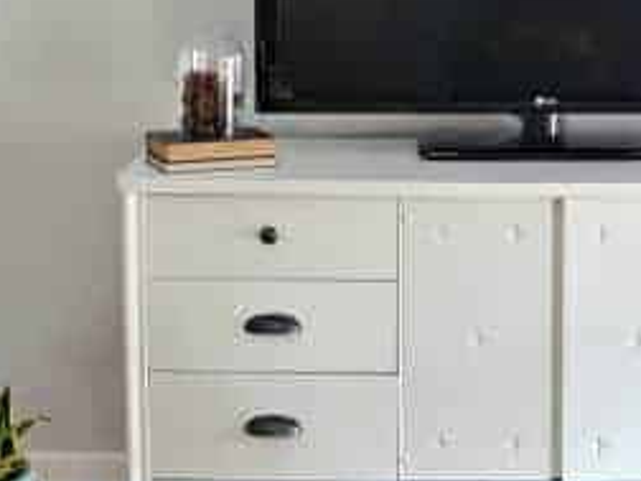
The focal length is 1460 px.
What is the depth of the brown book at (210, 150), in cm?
277.1
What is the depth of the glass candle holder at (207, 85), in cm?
285.0
